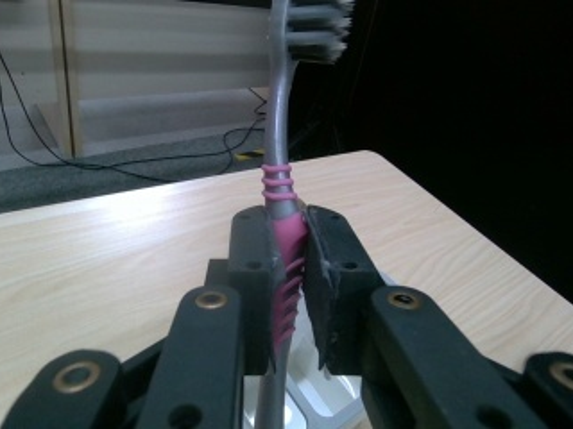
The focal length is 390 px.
foreground pick, the spot at (314, 165) vs the spot at (226, 161) = The spot at (314, 165)
foreground pick, the spot at (439, 176) vs the spot at (110, 99) = The spot at (439, 176)
foreground pick, the spot at (15, 127) vs the spot at (276, 50) = The spot at (276, 50)
depth of the spot at (31, 133) = 1.31 m
